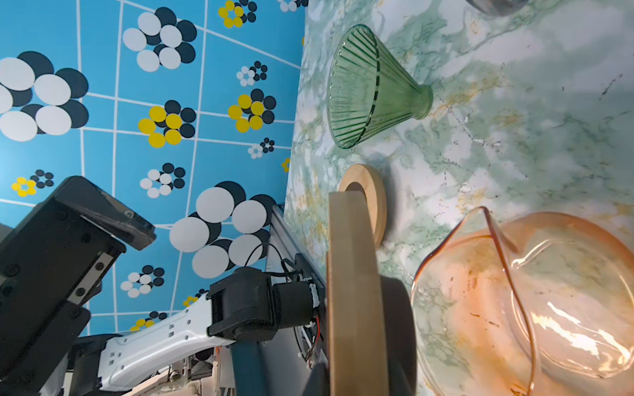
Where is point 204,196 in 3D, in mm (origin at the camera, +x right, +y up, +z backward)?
(-237, 4, -745)

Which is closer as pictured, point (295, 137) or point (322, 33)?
point (322, 33)

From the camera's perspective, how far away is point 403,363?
0.091m

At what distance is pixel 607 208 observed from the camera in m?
0.163

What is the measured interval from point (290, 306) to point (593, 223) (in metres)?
0.402

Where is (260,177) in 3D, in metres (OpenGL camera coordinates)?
(-0.123, 0.045, -0.774)

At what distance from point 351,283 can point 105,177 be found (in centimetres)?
72.1

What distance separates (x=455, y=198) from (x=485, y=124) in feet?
0.197

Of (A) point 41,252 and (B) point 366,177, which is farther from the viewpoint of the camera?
(B) point 366,177

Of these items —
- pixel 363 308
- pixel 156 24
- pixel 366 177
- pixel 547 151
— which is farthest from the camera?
pixel 156 24

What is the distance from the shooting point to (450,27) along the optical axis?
0.275 metres

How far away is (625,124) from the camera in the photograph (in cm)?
15.5

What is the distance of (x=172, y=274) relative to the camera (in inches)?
30.56

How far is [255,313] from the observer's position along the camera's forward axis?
0.443m

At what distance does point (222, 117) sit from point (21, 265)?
51.3 cm

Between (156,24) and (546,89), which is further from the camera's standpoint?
(156,24)

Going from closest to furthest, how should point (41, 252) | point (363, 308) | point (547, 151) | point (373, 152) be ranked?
point (363, 308), point (547, 151), point (41, 252), point (373, 152)

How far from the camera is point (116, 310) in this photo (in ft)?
2.493

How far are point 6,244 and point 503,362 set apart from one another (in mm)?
333

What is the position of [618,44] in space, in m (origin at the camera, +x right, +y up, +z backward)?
(0.161, 0.078, -0.158)

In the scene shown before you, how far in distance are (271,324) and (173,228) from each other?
0.382 m

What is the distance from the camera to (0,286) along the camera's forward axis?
0.239 meters

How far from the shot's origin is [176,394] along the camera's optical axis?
4.335 feet
